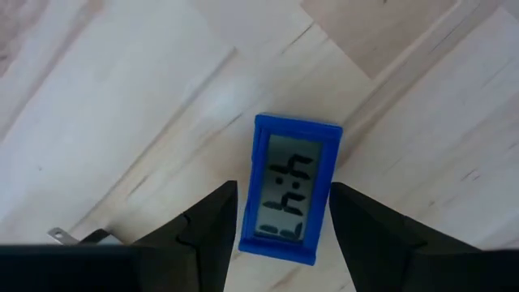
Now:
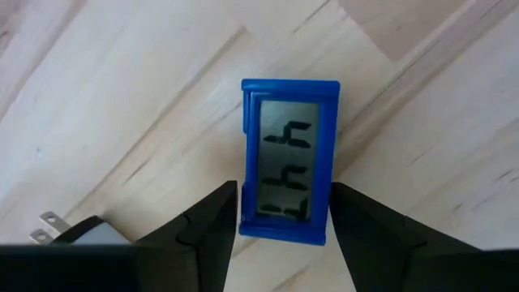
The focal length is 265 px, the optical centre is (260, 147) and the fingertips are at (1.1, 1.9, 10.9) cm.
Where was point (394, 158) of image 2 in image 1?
[375, 163]
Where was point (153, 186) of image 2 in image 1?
[156, 198]
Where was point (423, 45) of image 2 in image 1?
[396, 64]
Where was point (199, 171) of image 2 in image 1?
[198, 183]
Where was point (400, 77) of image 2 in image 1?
[377, 91]
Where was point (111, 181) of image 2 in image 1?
[115, 195]
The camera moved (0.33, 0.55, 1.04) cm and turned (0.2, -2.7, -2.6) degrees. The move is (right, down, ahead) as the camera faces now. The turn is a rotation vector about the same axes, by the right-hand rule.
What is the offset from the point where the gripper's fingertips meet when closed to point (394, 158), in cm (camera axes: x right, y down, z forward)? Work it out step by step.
Same point in image 1: (375, 163)
Lens distortion: small
Without the rotation = (375, 163) rotated by (-0.2, 2.7, 2.6) degrees = (389, 170)
Parallax in y = 170 − 158 = 12 px
Pixels from centre = 170 − 147 = 23 px
Depth = (focal length × move down − pixels from centre × move ahead) ÷ parallax = (265 × 0.55 − 23 × 1.04) ÷ 12 = (145.75 − 23.92) ÷ 12 = 121.83 ÷ 12 = 10.2 cm
Right of the camera = (x − centre x) × depth ÷ focal length = (394 − 260) × 10.2 ÷ 265 = 5.2 cm
Down from the camera = (y − centre y) × depth ÷ focal length = (158 − 147) × 10.2 ÷ 265 = 0.4 cm
From the fingertips = (right, down, depth) − fingertips = (5.2, 0.4, 10.2) − (1.1, 1.9, 10.9) = (4.1, -1.5, -0.7) cm
Between the fingers? maybe
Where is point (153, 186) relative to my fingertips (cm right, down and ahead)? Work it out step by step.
Same point in image 1: (156, 198)
Lens distortion: small
Without the rotation = (156, 198) rotated by (-0.2, 2.7, 2.6) degrees = (168, 194)
Parallax in x = 168 − 153 = 15 px
Pixels from centre = 168 − 260 = -92 px
Depth = (focal length × move right − pixels from centre × move ahead) ÷ parallax = (265 × 0.33 − (-92) × 1.04) ÷ 15 = (87.45 − (-95.68)) ÷ 15 = 183.13 ÷ 15 = 12.2 cm
Right of the camera = (x − centre x) × depth ÷ focal length = (153 − 260) × 12.2 ÷ 265 = -4.9 cm
Down from the camera = (y − centre y) × depth ÷ focal length = (186 − 147) × 12.2 ÷ 265 = 1.8 cm
From the fingertips = (right, down, depth) − fingertips = (-4.9, 1.8, 12.2) − (1.1, 1.9, 10.9) = (-6.0, -0.1, 1.3) cm
Between the fingers? no
